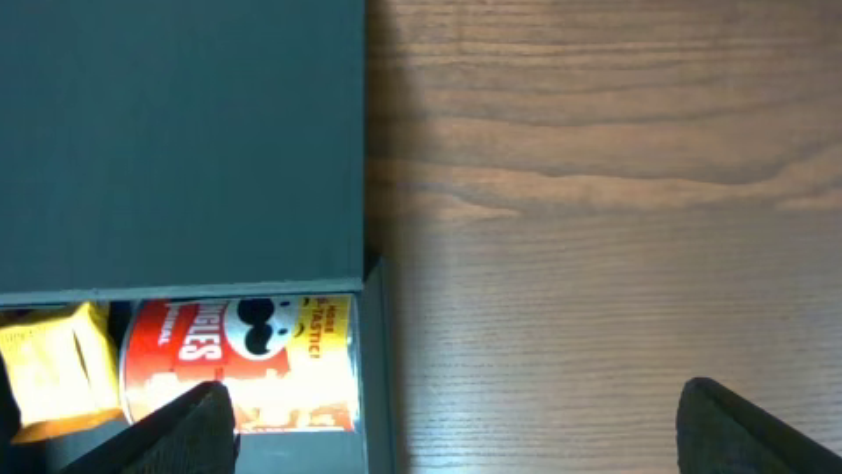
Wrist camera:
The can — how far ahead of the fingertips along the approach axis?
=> About 12.3 cm.
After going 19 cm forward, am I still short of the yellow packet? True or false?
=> False.
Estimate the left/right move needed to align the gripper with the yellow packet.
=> Left by 19.1 cm.
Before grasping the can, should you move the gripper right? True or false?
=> False.
